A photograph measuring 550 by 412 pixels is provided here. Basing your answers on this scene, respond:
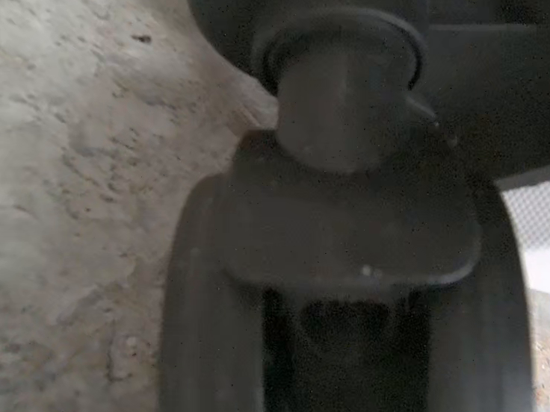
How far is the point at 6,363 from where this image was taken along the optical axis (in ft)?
0.274

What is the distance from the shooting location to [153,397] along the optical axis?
96mm

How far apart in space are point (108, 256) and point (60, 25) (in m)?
0.041

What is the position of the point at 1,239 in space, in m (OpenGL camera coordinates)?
(-0.043, -0.005, -0.086)

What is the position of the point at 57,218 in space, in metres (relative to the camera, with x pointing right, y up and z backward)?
(-0.036, -0.002, -0.091)

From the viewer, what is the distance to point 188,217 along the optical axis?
0.062 metres

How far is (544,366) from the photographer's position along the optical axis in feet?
0.630

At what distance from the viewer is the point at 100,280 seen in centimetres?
9.4

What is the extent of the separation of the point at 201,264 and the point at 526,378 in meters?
0.037

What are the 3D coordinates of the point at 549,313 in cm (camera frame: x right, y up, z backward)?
(11.9, -4.3, -20.5)

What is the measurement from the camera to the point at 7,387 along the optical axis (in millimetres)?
83

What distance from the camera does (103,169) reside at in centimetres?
9.8

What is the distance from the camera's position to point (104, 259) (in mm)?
95

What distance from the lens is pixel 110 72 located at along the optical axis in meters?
0.102
